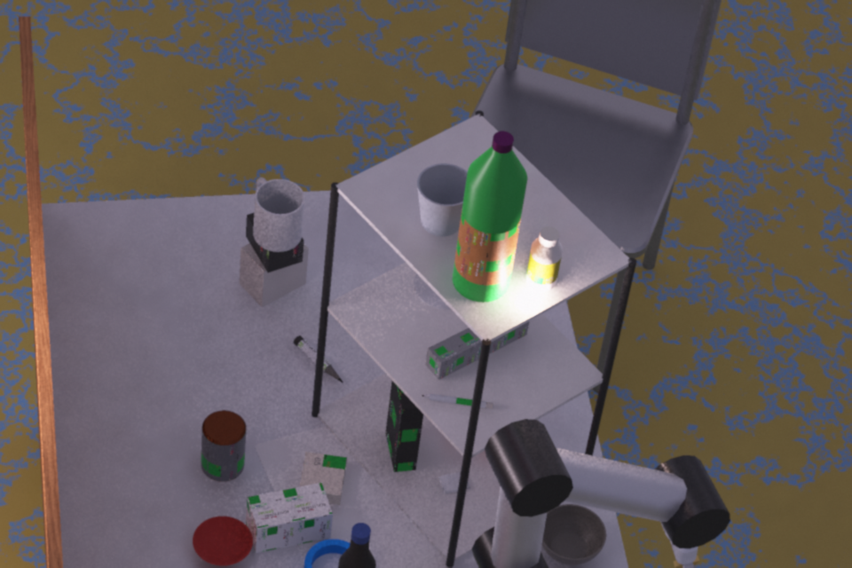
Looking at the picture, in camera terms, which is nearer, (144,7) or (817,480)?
(817,480)

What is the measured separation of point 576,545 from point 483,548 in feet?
1.08

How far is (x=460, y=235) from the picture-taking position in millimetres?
3738

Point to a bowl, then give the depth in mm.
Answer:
(573, 534), 4250 mm

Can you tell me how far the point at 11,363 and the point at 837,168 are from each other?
1.96m

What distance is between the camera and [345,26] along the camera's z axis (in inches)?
236.57

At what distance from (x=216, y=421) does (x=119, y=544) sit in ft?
0.85

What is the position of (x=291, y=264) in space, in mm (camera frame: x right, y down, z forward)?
(-239, -34, 4462)

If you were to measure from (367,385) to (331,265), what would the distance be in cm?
40.7

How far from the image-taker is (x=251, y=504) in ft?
13.62

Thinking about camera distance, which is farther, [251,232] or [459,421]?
[251,232]

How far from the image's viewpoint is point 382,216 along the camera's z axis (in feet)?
12.79

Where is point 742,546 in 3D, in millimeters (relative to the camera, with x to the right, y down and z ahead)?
(643, 533, 5111)

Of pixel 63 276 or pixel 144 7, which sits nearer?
pixel 63 276

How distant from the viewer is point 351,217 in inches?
184.45

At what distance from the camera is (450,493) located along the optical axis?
427.8 cm

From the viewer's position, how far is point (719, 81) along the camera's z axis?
6.00m

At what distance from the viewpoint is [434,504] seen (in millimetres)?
4261

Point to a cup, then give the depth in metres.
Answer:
(441, 198), 3.908 metres
